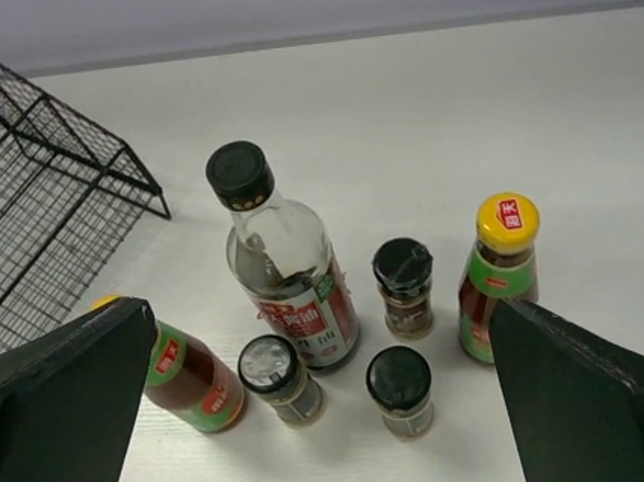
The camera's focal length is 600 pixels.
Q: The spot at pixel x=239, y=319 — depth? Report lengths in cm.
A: Approximately 53.1 cm.
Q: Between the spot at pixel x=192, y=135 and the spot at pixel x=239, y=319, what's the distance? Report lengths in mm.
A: Close to 232 mm.
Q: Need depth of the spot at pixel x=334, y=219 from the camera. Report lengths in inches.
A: It's 22.2 in away.
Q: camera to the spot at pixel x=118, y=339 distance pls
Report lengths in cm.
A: Approximately 12.8 cm.
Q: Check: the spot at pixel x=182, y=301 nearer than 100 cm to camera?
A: Yes.
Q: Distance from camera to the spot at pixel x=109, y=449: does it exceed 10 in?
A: No.
